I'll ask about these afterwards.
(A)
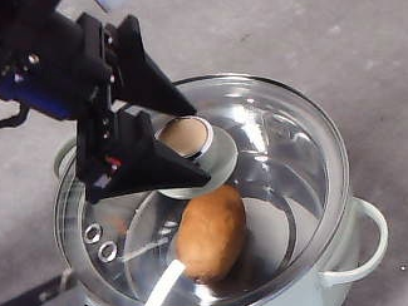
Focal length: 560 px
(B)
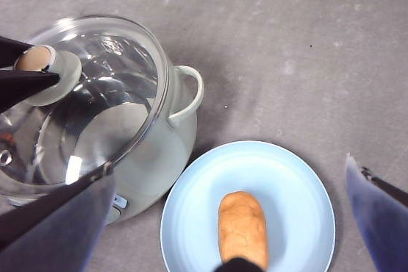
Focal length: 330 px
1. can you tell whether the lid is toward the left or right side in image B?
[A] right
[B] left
[B]
